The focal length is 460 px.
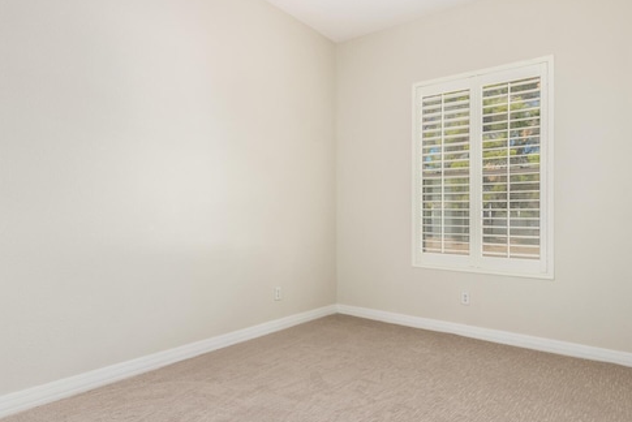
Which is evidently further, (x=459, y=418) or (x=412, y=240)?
(x=412, y=240)

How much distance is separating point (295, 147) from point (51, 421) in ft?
9.20

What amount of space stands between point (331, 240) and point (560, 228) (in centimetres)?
210

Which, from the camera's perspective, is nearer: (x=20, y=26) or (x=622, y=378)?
(x=20, y=26)

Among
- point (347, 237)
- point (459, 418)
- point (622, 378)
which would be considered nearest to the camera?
point (459, 418)

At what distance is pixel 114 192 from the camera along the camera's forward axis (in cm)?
285

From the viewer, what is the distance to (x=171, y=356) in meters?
3.17

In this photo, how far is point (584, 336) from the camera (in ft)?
11.0

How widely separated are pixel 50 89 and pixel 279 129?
6.33 ft

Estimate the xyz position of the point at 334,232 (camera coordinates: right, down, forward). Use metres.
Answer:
(0.19, 0.22, 4.75)

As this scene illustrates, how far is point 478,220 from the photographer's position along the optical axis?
379 centimetres

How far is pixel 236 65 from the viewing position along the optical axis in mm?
3661

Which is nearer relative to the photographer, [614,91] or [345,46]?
[614,91]

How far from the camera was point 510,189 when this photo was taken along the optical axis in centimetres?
363

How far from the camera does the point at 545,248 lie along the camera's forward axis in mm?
3497

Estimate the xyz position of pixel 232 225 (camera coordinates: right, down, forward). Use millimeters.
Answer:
(-666, 119, 3643)

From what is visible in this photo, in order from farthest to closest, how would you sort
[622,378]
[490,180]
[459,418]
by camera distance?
[490,180], [622,378], [459,418]

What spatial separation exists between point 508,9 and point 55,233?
3666 millimetres

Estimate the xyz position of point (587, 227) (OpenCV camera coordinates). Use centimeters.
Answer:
(196, 12, 334)

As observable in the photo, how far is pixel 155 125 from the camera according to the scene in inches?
122

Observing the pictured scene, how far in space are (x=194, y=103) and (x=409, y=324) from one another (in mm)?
2684

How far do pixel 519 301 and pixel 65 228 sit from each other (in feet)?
10.7

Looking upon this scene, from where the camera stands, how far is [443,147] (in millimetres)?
3999
